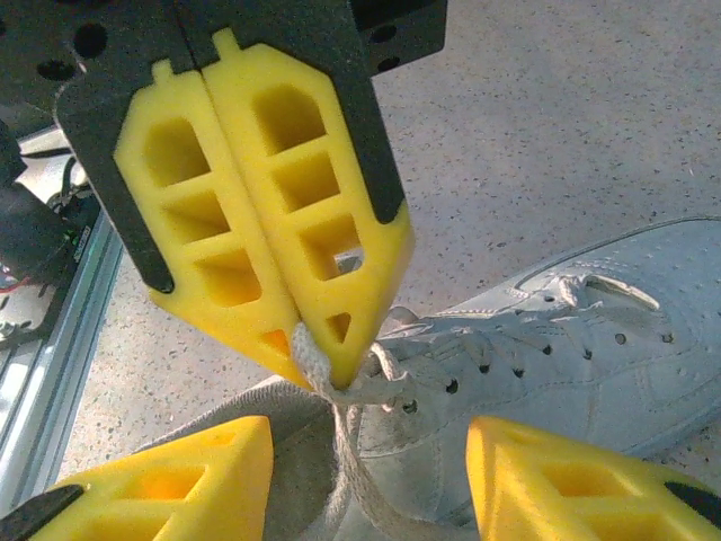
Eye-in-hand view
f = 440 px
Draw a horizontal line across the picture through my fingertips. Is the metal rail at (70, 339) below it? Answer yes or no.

No

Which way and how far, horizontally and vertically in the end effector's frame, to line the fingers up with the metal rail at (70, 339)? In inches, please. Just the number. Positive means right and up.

(-9.0, -4.8)

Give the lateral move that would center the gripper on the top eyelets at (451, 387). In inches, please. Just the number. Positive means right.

+1.0

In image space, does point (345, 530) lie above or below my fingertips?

Below

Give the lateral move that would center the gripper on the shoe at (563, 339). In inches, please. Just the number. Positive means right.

+2.6

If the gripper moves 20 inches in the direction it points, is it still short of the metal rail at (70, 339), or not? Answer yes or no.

No

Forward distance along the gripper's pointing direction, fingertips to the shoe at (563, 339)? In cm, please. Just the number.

5.3

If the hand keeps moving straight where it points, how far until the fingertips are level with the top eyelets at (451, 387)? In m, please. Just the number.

0.034

